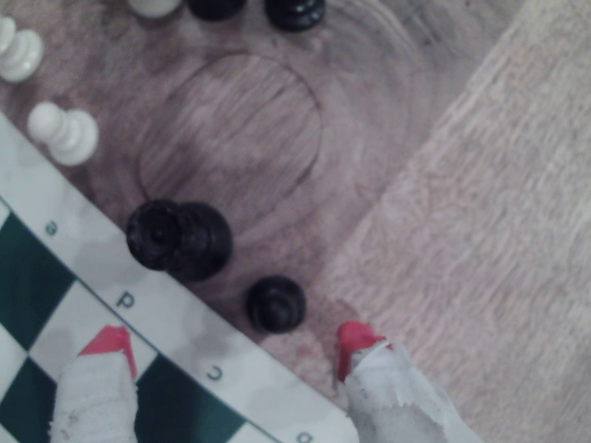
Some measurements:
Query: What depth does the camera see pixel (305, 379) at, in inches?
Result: 6.2 inches
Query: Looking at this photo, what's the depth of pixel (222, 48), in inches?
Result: 6.5 inches
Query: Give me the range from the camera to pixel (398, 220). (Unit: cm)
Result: 16.3 centimeters
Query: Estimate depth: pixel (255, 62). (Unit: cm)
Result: 16.4 centimeters
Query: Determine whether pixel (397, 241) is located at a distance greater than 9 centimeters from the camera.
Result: yes
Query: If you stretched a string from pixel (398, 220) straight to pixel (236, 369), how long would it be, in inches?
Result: 2.8 inches
